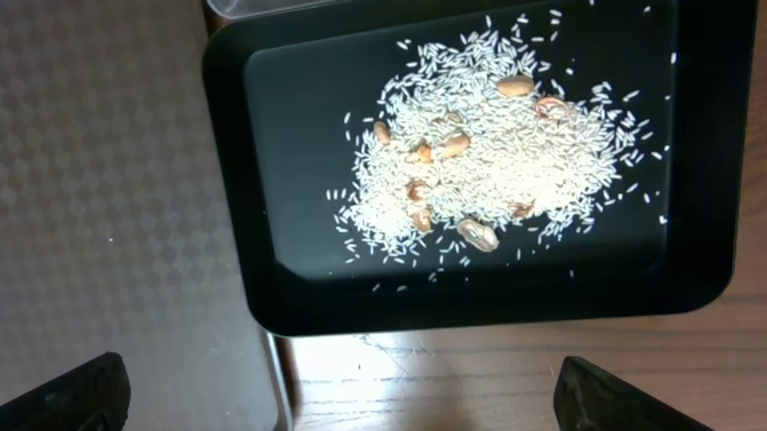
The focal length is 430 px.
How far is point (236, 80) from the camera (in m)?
0.268
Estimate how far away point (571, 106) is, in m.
0.249
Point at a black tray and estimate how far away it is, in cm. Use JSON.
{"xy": [300, 64], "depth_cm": 26.6}
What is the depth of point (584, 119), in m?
0.250
